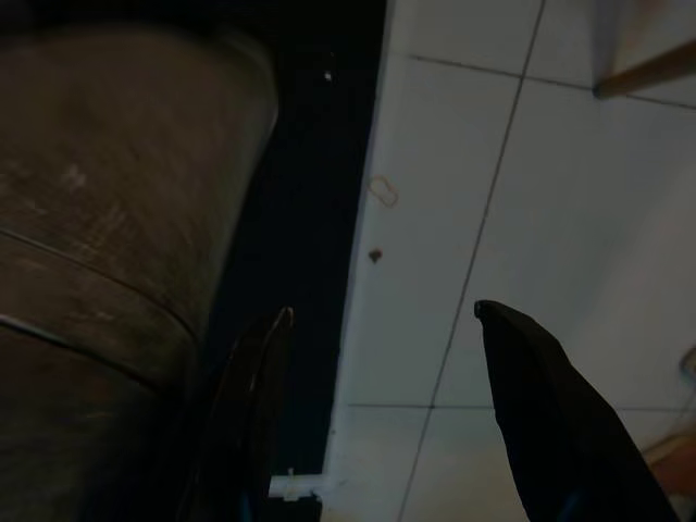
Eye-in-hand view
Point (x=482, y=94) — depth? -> around 64.5cm
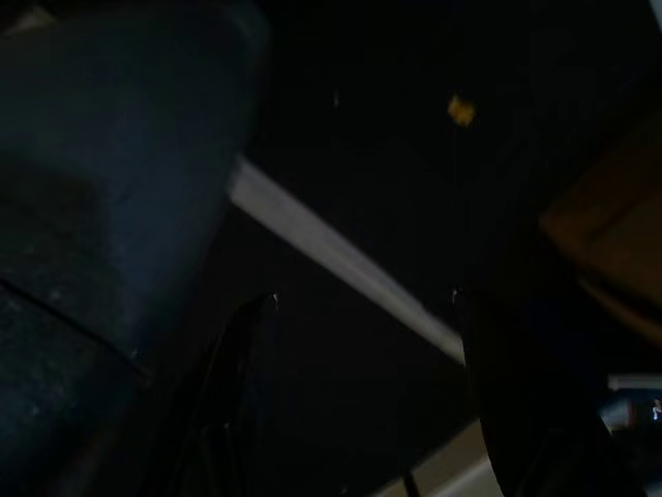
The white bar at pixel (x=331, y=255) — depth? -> around 59.0cm
